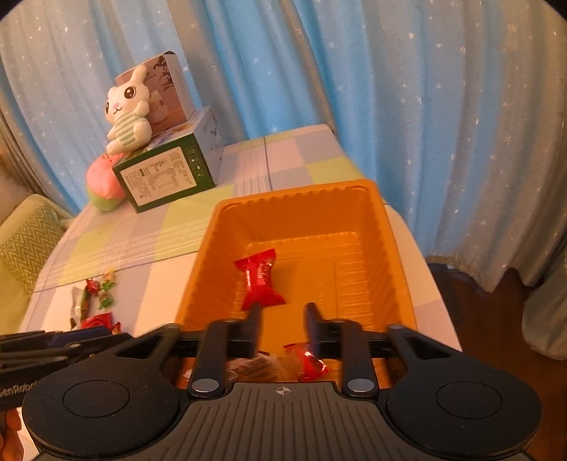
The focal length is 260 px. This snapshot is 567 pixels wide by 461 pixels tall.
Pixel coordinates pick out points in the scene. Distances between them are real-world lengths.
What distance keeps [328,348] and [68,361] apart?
0.137 meters

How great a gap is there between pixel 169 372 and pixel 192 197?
501mm

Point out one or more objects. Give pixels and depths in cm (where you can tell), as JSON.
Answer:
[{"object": "small red candy", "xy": [307, 366], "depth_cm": 22.5}, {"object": "clear packet", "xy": [252, 367]}, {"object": "orange plastic tray", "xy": [295, 203], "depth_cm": 34.6}, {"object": "large red candy", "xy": [261, 281], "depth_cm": 29.6}]

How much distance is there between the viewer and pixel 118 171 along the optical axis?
1.551 ft

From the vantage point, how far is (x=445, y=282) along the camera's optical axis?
1058 millimetres

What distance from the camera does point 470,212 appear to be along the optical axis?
83.3cm

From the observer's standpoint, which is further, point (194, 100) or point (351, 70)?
point (194, 100)

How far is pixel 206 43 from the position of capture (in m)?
0.520

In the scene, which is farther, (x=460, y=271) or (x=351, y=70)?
(x=460, y=271)

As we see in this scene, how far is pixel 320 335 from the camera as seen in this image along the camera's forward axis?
3.66 inches

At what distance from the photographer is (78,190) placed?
112.1 centimetres

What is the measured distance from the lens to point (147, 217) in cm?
51.8

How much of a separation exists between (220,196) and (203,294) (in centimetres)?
27.3

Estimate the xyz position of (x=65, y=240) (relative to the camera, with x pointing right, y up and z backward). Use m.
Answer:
(-0.624, 0.016, -0.577)

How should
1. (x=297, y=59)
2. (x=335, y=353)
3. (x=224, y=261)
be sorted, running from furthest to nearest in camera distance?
1. (x=297, y=59)
2. (x=224, y=261)
3. (x=335, y=353)

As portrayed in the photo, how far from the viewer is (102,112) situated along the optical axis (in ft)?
2.366

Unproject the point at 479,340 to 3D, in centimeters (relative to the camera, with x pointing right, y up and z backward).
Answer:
(82.3, -39.5, -83.2)

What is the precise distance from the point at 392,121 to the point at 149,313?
0.752m
